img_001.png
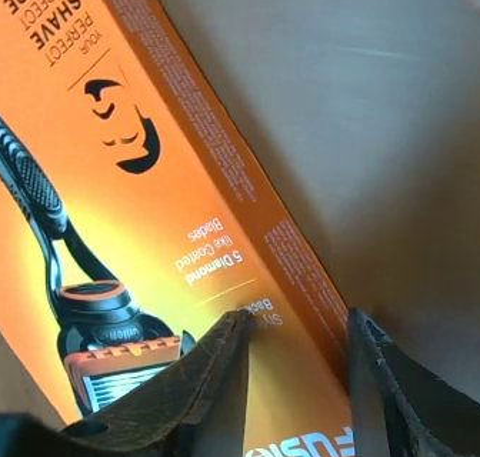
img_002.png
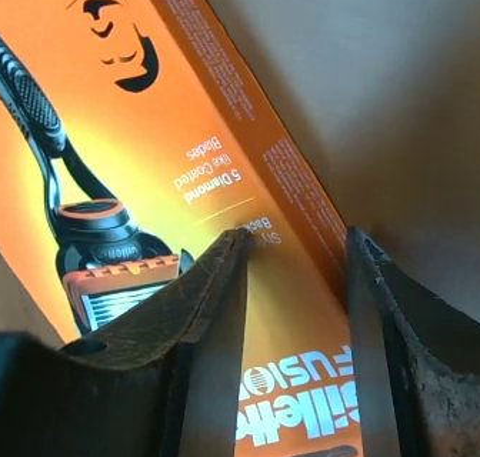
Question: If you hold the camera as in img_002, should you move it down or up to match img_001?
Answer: Up

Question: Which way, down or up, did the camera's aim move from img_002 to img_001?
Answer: Up

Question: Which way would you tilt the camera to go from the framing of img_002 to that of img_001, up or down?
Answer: Up

